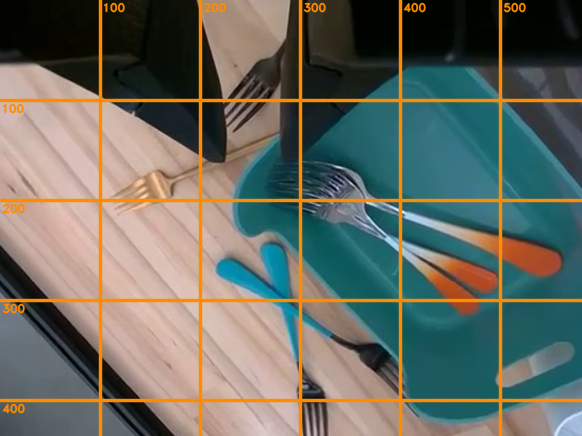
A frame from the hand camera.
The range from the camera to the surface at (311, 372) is 0.355 m.
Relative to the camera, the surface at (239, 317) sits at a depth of 0.352 m.
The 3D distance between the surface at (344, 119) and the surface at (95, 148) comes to 0.207 m.
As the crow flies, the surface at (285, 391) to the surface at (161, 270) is 0.162 m.
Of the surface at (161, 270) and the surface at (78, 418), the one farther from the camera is the surface at (78, 418).
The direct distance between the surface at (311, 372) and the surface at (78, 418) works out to 1.960 m.
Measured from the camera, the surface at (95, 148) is 0.322 m away.
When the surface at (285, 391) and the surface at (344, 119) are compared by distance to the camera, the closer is the surface at (344, 119).
